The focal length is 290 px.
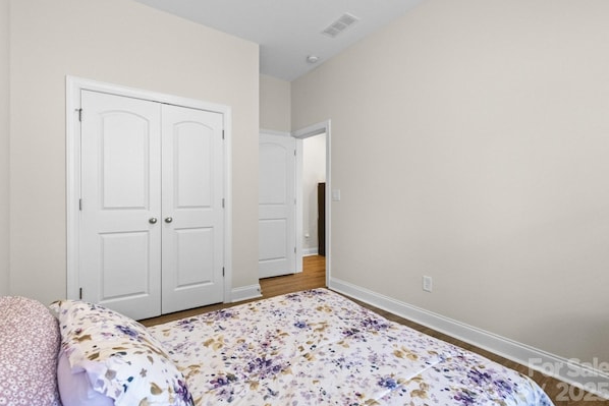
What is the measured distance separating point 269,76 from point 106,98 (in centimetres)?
219

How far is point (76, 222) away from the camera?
243 centimetres

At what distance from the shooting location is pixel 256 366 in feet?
3.59

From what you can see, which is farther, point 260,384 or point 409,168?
point 409,168

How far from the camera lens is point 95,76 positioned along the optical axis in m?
2.48

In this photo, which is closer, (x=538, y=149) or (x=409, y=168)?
(x=538, y=149)

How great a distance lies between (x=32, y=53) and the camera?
224 cm

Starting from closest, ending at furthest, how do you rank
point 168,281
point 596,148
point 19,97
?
1. point 596,148
2. point 19,97
3. point 168,281

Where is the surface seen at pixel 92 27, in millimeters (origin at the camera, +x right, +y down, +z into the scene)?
(-1775, -1466, 2458)

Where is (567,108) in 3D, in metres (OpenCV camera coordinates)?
(1.64, -0.59, 1.80)

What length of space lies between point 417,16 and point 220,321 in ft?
9.73

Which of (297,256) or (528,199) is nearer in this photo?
(528,199)

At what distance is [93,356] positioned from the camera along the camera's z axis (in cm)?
72

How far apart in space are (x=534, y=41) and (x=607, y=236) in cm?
132

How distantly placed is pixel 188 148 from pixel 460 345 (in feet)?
9.73

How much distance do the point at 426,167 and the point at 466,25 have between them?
1146 millimetres

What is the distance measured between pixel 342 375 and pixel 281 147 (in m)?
3.51

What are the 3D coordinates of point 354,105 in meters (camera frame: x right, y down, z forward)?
(0.57, -1.11, 3.30)

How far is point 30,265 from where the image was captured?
2252mm

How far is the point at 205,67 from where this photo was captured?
3007 millimetres

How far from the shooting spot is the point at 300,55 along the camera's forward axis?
3.52 m

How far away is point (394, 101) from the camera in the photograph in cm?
288

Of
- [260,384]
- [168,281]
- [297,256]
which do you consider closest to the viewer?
[260,384]
